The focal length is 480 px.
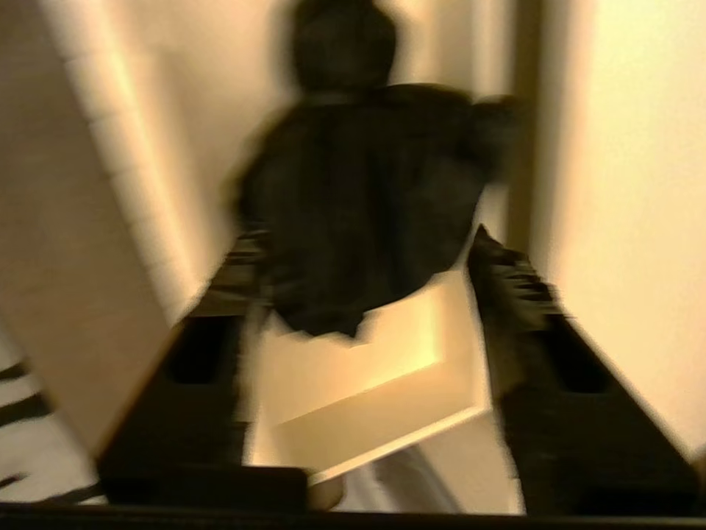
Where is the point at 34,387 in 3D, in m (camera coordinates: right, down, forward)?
(-0.426, 0.164, 0.604)

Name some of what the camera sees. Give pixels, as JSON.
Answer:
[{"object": "umbrella", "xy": [361, 170]}]

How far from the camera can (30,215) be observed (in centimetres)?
52.6

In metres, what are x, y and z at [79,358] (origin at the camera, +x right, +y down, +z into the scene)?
(-0.372, 0.126, 0.617)

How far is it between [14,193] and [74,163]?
73 mm

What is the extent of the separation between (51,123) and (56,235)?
13.2 centimetres

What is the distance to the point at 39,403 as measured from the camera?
0.616 m

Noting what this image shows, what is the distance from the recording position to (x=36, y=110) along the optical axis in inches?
19.43

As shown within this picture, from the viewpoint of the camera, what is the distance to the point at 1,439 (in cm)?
60.8

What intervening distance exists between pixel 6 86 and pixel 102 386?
0.400 m

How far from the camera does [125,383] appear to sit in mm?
660

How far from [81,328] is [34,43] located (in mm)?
343

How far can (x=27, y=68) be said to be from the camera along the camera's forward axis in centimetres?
47.8

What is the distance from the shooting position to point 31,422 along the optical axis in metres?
0.619

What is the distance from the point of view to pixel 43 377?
60.3cm
